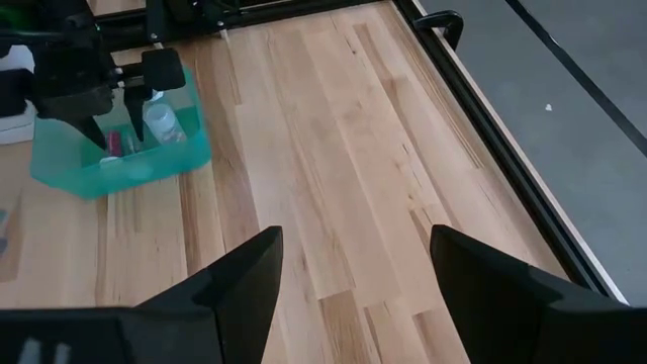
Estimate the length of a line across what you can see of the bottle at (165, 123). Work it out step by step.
Real size: about 3.3 cm
Edges: (151, 131), (176, 118)
Size in the image = sqrt((176 - 151)^2 + (131 - 118)^2) = 28 px
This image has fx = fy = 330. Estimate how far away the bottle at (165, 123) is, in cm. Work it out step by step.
Distance = focal length * real size / size in the image = 330 * 3.3 / 28 = 38.9 cm
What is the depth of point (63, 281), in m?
0.35
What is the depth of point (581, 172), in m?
1.40
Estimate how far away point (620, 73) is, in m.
1.66
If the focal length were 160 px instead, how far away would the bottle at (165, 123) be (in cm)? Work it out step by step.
Distance = focal length * real size / size in the image = 160 * 3.3 / 28 = 18.9 cm
